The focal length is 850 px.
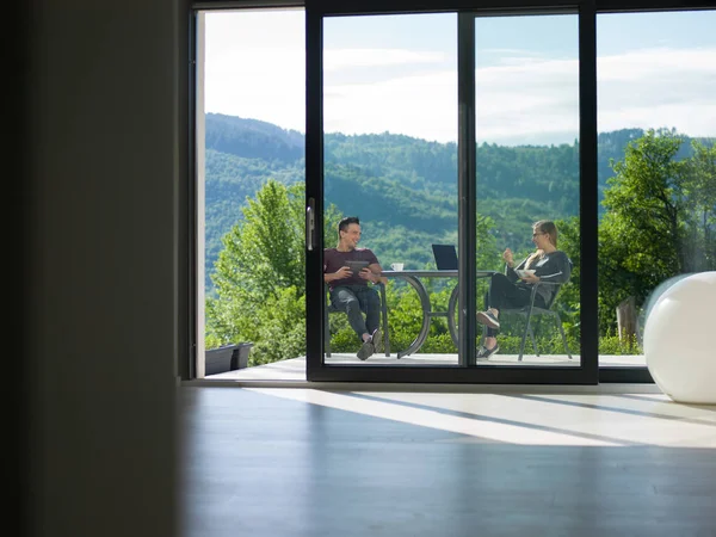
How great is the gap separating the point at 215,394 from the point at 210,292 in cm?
599

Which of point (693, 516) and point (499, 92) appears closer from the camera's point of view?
point (693, 516)

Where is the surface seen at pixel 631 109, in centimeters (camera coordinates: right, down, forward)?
(179, -104, 554)

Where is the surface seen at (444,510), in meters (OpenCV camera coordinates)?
(0.26, 0.72, 2.52)

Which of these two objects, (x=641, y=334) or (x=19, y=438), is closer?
(x=19, y=438)

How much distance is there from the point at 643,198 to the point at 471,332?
4.65 ft

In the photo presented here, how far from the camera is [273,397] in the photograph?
511 cm

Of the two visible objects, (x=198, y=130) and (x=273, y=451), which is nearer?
(x=273, y=451)

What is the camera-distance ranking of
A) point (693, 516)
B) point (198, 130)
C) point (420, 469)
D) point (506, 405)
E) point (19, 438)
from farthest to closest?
point (198, 130), point (506, 405), point (420, 469), point (693, 516), point (19, 438)

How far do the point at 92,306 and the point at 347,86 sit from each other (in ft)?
17.9

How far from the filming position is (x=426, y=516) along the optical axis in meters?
2.44

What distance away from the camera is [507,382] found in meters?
5.43

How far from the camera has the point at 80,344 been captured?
34cm

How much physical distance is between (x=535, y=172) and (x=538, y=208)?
233 mm

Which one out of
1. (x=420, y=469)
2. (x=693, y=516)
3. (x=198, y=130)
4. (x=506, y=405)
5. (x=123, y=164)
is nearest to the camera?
(x=123, y=164)

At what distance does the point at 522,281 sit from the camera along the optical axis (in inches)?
217

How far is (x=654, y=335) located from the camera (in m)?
4.78

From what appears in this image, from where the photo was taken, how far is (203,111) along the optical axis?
5926 millimetres

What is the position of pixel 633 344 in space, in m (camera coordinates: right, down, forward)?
(1.78, 0.49, 5.50)

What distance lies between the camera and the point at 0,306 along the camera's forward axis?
293 mm

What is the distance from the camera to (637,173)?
5.54 m

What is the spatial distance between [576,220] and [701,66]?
4.27 feet

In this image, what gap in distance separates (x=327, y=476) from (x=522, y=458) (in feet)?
2.64
